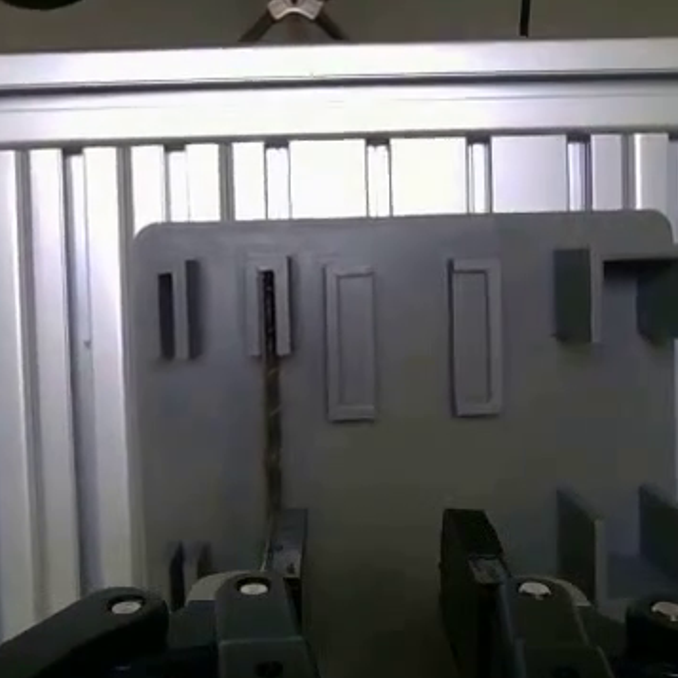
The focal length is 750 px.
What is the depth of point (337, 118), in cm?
29.1
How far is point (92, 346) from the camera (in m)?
0.293
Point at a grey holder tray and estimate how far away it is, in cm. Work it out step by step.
Position in the image: (475, 361)
Edges: (135, 482), (672, 469)
Size in the image = sqrt((672 - 135)**2 + (482 - 469)**2) = 537 px
True size ~ 20.8 cm
Depth = focal length * true size / size in the image = 750 * 20.8 / 537 = 29.1 cm
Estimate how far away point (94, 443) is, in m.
0.294
